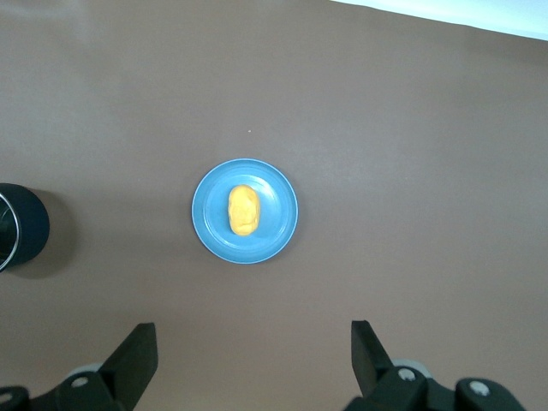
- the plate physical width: 8 inches
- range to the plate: 25 inches
